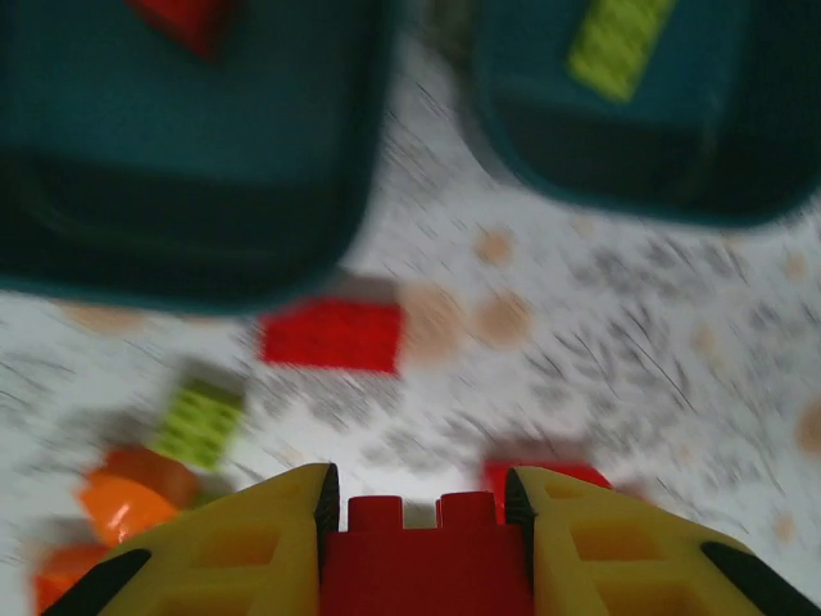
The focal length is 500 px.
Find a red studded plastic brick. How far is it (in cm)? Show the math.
Position in the image: (343, 334)
Opposite edges: (264, 328), (398, 339)
Size in pixels = sqrt((398 - 264)^2 + (339 - 328)^2) = 134 px
Real size: about 6.0 cm
Distance from the camera = focal length * real size / size in pixels = 500 * 6.0 / 134 = 22.4 cm
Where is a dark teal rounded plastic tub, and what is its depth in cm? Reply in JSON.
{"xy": [713, 146], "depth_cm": 25.6}
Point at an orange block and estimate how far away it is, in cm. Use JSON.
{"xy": [141, 488], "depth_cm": 20.8}
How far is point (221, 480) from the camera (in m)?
0.245
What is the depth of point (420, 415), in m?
0.258
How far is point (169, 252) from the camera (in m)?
0.221
